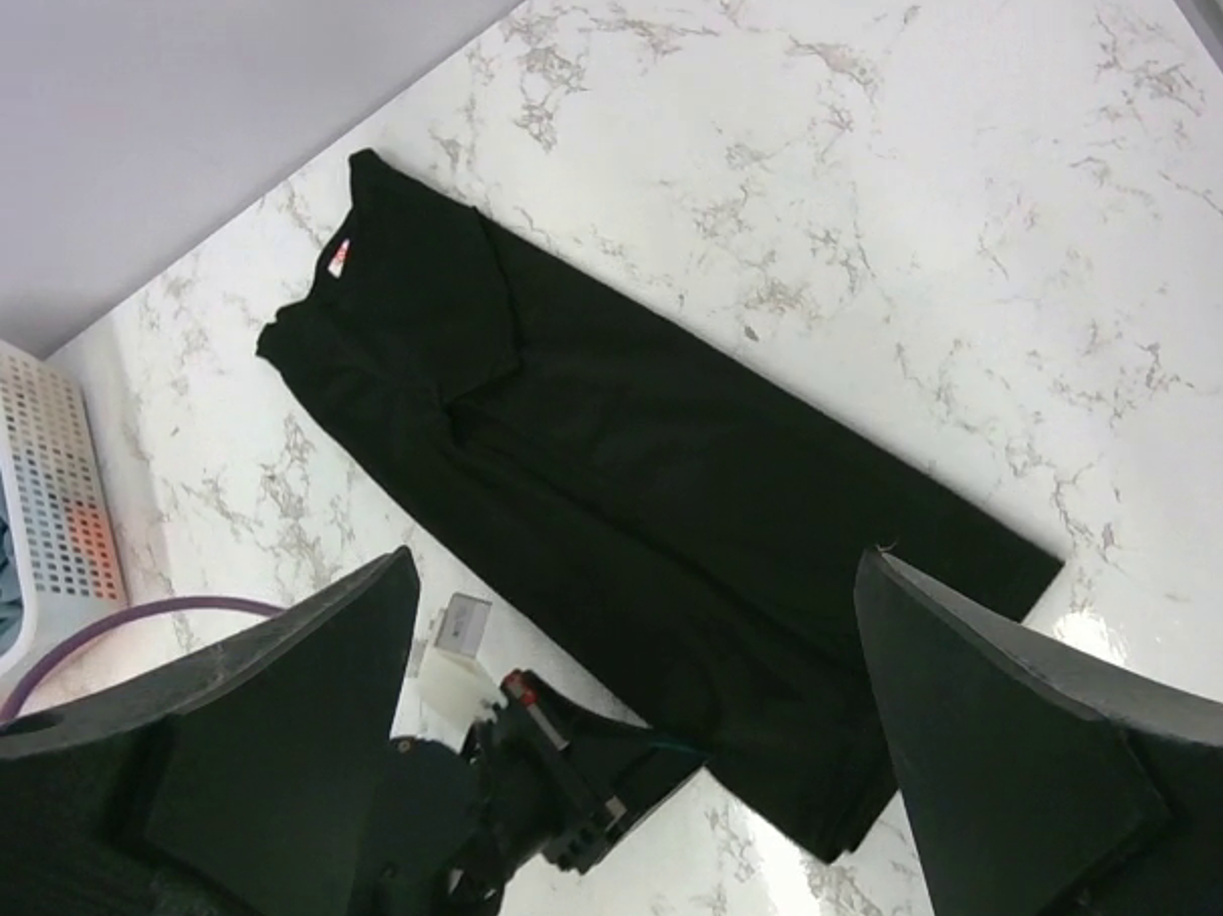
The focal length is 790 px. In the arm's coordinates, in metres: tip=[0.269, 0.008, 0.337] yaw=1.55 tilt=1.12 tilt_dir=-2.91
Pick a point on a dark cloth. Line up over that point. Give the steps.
Dark cloth: at (666, 509)
Where the gripper would land: (899, 599)
Error right in the picture ≈ -0.135 m
Error up in the picture ≈ 0.057 m
Picture right, in the arm's axes = (cos(yaw), sin(yaw)) = (cos(1.55), sin(1.55)) = (0.021, 1.000)
Picture up, in the arm's axes = (-sin(yaw), cos(yaw)) = (-1.000, 0.021)
Move = error right * picture right + error up * picture up = -0.135 * (0.021, 1.000) + 0.057 * (-1.000, 0.021) = (-0.060, -0.134) m
Goal = tip + move = (0.269, 0.008) + (-0.060, -0.134) = (0.209, -0.126) m
Length of the move = sqrt((-0.060)^2 + (-0.134)^2) = 0.147 m
Already lined up (within 0.02 m)? 0.147 >= 0.02, so no
